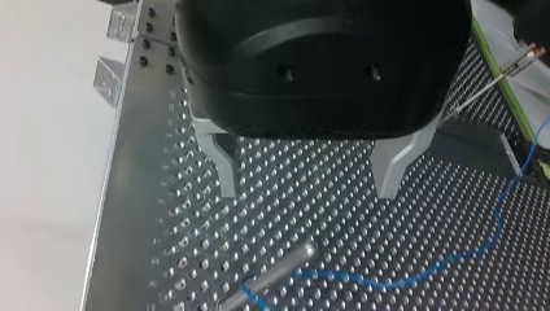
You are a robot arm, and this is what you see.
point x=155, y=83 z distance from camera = 448 mm
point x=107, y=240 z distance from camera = 336 mm
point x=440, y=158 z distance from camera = 643 mm
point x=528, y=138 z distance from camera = 843 mm
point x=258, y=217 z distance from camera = 423 mm
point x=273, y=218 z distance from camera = 427 mm
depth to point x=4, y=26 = 421 mm
